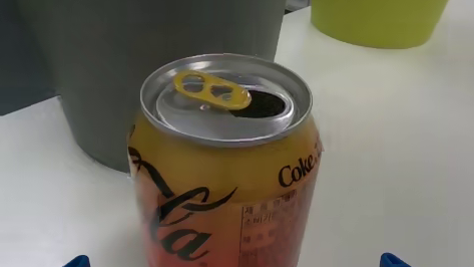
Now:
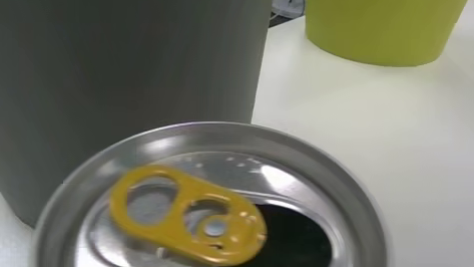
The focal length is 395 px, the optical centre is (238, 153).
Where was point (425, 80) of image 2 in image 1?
[414, 60]
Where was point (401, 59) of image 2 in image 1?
[393, 42]
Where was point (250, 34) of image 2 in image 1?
[272, 12]
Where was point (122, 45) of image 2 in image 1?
[190, 15]
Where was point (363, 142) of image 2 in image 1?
[358, 106]
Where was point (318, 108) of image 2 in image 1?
[321, 81]
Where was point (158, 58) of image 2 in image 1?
[212, 26]
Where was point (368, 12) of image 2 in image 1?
[365, 1]
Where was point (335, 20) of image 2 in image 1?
[337, 9]
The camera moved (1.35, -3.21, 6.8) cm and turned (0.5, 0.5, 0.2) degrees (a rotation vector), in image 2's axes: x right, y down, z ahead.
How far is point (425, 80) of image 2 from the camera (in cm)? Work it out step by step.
Match in image 1: (414, 60)
Lens distortion: small
Without the rotation = (414, 60) rotated by (-0.5, -0.5, -0.2) degrees = (409, 63)
Parallax in y = 63 - 80 = -17 px
Pixels from centre = 63 - 153 = -90 px
Depth = (focal length × move down - pixels from centre × move ahead) / parallax = (395 × (-3.21) - (-90) × 6.8) / (-17) = (-1267.95 - (-612)) / (-17) = -655.95 / (-17) = 38.6 cm
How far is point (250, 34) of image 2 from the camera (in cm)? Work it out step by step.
Match in image 1: (272, 12)
Lens distortion: small
Without the rotation = (272, 12) rotated by (-0.5, -0.5, -0.2) degrees = (268, 16)
Parallax in x = 268 - 250 = 18 px
Pixels from centre = 268 - 238 = 30 px
Depth = (focal length × move right - pixels from centre × move ahead) / parallax = (395 × 1.35 - 30 × 6.8) / 18 = (533.25 - 204) / 18 = 329.25 / 18 = 18.3 cm
